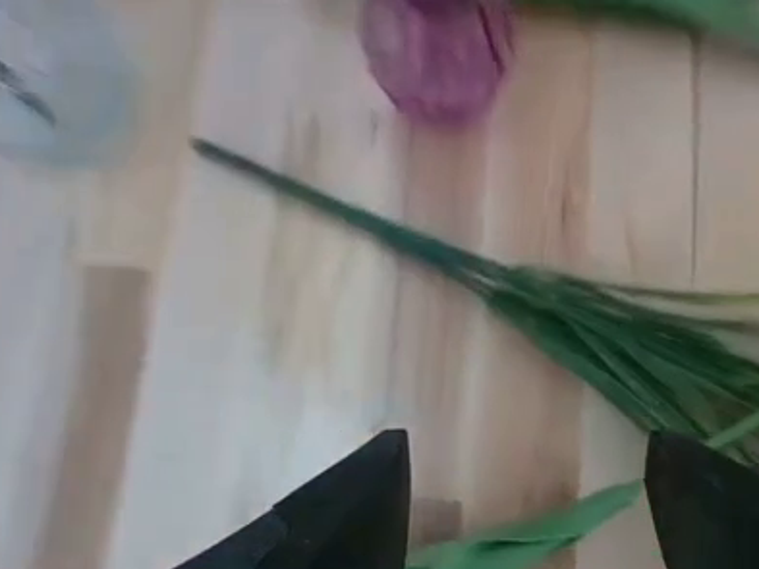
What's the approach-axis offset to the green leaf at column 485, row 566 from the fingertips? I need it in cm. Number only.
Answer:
8.6
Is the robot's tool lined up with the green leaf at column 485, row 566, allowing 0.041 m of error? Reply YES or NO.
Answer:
NO
